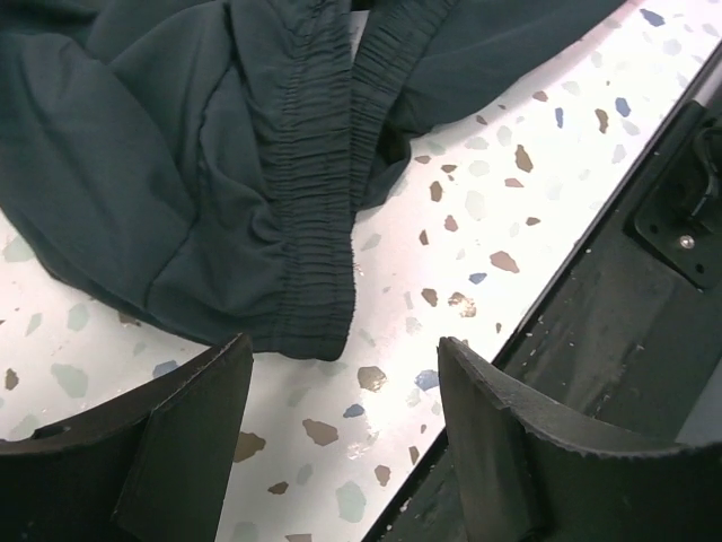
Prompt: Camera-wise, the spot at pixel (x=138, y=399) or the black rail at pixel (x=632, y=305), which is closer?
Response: spot at pixel (x=138, y=399)

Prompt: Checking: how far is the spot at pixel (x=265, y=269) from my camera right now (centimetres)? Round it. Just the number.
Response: 19

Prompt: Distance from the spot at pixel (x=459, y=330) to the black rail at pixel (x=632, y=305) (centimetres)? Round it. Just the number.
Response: 12

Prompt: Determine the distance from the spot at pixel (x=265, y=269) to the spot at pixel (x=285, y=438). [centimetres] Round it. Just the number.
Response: 10

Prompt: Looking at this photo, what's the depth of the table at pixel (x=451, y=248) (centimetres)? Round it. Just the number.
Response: 28

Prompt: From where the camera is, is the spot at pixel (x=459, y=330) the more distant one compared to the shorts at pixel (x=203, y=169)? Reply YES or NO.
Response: YES

